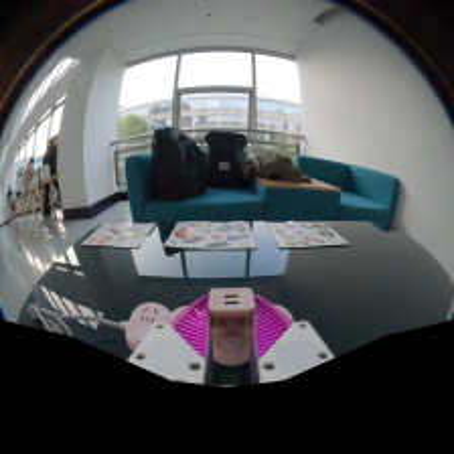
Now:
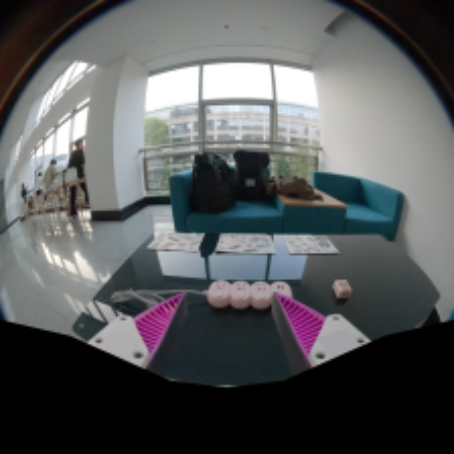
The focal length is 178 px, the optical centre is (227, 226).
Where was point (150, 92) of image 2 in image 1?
[127, 83]
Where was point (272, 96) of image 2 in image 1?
[252, 84]
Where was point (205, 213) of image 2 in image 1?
[167, 201]
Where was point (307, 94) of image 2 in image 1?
[289, 85]
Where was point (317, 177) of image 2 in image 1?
[301, 162]
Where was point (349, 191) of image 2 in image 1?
[337, 177]
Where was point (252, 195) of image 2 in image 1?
[226, 180]
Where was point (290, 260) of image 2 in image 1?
[279, 256]
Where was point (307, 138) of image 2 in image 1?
[287, 127]
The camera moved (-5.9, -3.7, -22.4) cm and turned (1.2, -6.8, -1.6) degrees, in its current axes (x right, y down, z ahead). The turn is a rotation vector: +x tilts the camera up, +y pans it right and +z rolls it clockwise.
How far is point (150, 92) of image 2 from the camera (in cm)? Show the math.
In image 1: (127, 83)
Lens distortion: too large to triangulate
Depth by eye ≈ 258.7 cm
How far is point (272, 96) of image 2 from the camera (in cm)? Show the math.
In image 1: (252, 84)
Lens distortion: too large to triangulate
Depth by eye ≈ 248.1 cm
